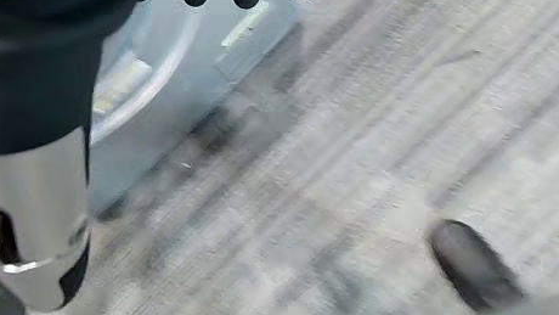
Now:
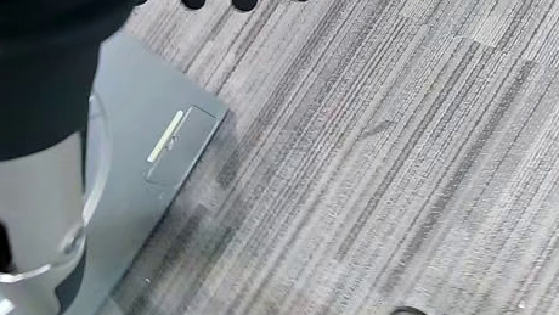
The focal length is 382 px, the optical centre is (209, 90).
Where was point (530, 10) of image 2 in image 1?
out of view
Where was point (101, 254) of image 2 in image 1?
[161, 120]
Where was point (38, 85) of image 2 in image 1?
on the gripper
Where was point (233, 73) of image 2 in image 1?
out of view
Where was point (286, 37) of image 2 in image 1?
out of view
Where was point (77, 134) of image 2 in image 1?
on the gripper
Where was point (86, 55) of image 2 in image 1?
on the gripper
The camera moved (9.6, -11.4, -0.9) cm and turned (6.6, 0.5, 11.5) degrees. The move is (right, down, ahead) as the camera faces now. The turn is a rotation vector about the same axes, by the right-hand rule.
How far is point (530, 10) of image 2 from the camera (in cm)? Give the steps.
Match in image 1: out of view, so can't triangulate
Depth ~ 54.0 cm
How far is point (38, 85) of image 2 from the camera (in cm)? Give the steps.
Match in image 1: it moves with the camera, so can't triangulate
Depth ~ 6.1 cm
